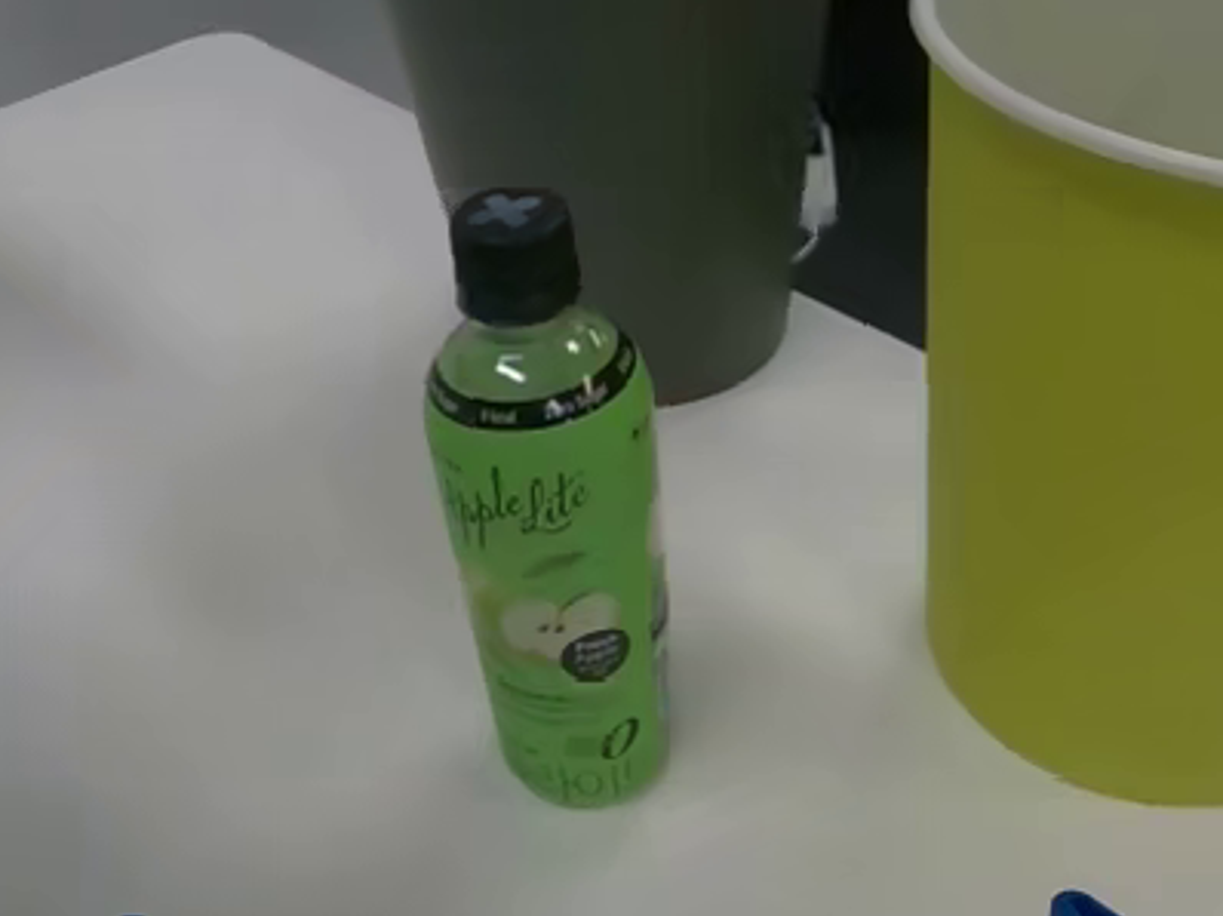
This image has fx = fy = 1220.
Input: Please work out how wide the black cap at (511, 256) is. Give it in cm. Round it. Leave out the unit.
Output: 3
Input: Please work out how wide the bottle at (542, 441) is. Give it in cm. Round it. Leave out the unit.
Output: 6
Input: What is the direct line distance between the black cap at (511, 256) and the bottle at (542, 441)? Give it in cm. Round it. Leave out the unit.
Output: 5
